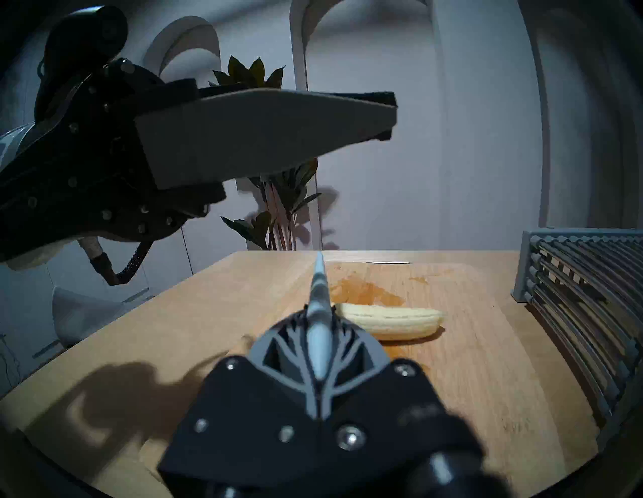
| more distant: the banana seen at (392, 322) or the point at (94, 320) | point at (94, 320) |
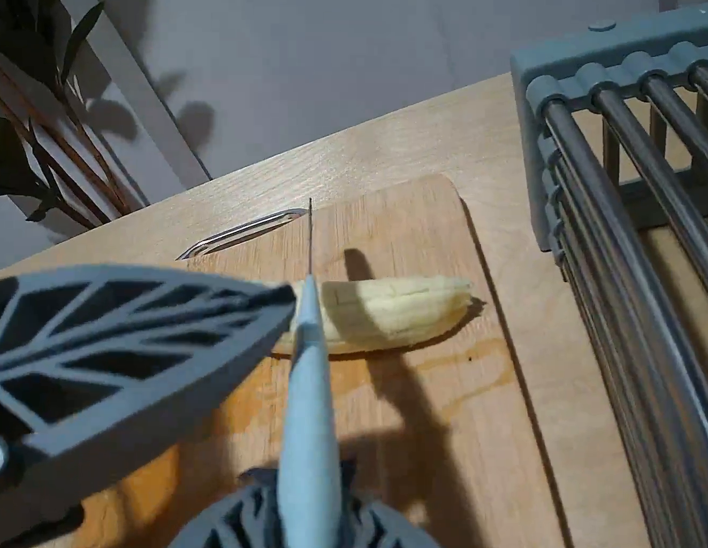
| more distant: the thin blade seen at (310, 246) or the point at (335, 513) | thin blade seen at (310, 246) |
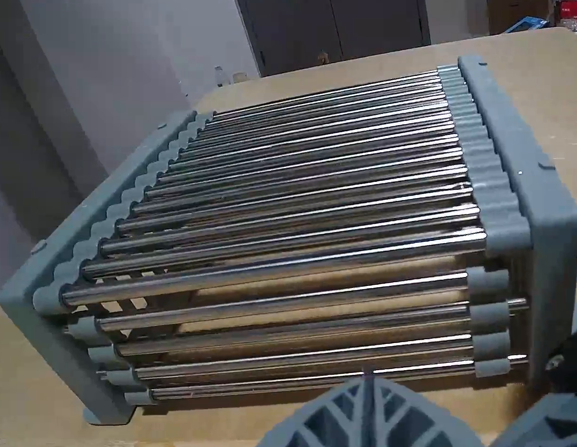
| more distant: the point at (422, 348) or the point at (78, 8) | point at (78, 8) |
